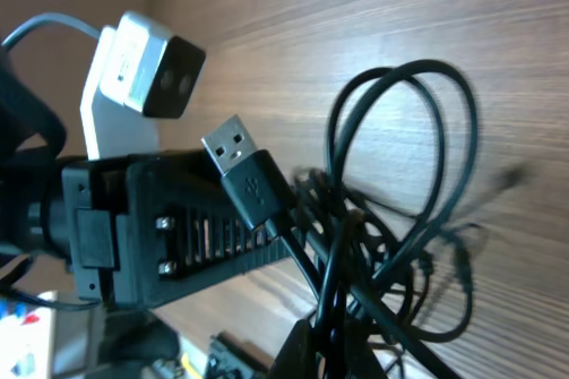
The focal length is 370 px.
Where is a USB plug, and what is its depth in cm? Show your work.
Pixel: (256, 186)
Endpoints: (220, 127), (280, 226)
Apparent size = √((280 - 220)² + (226 - 127)²) = 116 px
True size ≈ 3.5 cm
Distance from the camera = focal length · true size / apparent size = 370 · 3.5 / 116 = 11.2 cm
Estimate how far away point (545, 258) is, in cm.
30.3
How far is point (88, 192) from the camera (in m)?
0.156
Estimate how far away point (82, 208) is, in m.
0.158
